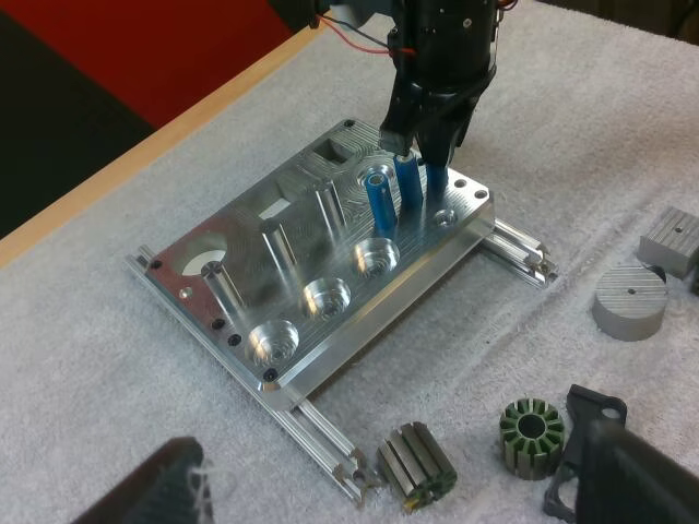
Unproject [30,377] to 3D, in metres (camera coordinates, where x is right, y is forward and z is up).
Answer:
(-0.290, 0.582, -0.090)

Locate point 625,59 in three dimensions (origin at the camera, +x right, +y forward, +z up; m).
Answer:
(0.273, 0.700, 0.224)

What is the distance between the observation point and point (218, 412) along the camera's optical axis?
0.522 metres

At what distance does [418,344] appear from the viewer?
0.527m

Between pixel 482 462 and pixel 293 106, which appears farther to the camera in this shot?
pixel 293 106

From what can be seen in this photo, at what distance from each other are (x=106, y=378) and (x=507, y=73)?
0.508 meters

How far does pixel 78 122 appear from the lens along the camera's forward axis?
40.85 inches

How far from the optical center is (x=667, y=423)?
17.69 inches

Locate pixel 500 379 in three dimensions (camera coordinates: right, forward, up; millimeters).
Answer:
(101, 494, -78)

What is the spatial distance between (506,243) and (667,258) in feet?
0.397

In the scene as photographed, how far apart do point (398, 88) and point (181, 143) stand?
1.271ft

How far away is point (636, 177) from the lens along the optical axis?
1.947 ft

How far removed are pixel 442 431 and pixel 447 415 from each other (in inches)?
0.52

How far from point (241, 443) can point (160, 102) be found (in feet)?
2.568

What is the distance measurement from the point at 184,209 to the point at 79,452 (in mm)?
265

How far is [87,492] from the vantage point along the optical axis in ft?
1.641

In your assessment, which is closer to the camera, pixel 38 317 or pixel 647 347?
pixel 647 347

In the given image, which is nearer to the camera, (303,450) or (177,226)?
(303,450)

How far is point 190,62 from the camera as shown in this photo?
1.120 meters

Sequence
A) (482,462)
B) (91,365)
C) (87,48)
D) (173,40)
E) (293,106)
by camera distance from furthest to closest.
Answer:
(173,40)
(87,48)
(293,106)
(91,365)
(482,462)

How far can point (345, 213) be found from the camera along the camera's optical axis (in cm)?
55.4

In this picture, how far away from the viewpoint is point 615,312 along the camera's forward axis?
1.575 ft

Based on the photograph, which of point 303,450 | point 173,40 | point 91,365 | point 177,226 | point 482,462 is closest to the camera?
point 482,462
